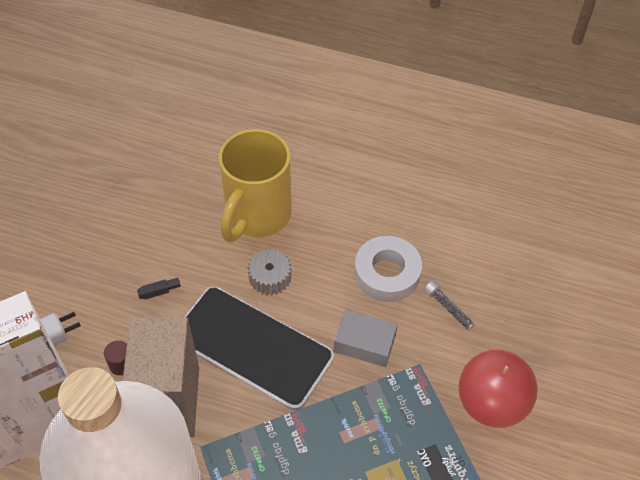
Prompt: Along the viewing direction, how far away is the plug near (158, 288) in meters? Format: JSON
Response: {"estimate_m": 0.842}

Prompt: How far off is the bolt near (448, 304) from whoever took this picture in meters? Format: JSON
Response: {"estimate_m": 0.835}

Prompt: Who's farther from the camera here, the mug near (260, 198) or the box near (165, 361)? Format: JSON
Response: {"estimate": "mug"}

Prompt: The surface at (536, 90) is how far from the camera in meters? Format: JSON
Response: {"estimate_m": 2.152}

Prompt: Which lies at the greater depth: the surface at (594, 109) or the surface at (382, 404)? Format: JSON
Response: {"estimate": "surface at (594, 109)"}

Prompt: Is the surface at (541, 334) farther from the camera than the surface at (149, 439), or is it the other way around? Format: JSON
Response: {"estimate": "surface at (541, 334)"}

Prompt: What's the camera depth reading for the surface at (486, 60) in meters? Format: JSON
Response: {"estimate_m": 2.209}

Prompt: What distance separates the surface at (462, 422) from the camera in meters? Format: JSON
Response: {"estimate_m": 0.780}

